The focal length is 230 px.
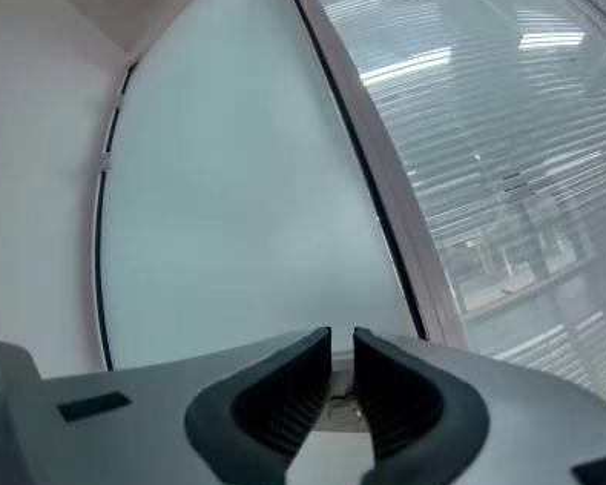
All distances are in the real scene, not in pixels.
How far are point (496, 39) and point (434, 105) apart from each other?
299 mm

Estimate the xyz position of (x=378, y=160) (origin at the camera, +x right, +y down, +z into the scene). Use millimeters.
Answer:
(130, -144, 374)

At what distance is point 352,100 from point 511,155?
0.332 m

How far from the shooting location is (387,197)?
0.360 meters

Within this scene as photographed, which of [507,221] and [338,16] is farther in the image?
[338,16]

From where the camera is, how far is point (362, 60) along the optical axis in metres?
0.424

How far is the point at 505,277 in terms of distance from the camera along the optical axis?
291 mm

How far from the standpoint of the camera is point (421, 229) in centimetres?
33.5

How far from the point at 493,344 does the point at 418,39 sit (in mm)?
672

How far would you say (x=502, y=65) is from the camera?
304 millimetres

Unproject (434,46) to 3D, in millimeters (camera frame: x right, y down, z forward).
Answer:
(292, -453, 367)

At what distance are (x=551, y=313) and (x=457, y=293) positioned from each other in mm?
182

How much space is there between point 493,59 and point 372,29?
0.315m

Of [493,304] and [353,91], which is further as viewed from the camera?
[353,91]

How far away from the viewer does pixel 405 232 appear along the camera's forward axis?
342 mm

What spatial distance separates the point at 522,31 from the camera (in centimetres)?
27.9

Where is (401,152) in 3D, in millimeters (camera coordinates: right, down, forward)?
(175, -161, 371)

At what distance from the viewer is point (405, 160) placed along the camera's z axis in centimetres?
36.7

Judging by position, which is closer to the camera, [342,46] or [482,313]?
[482,313]

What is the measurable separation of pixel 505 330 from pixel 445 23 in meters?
0.712

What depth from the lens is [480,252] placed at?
31.1cm
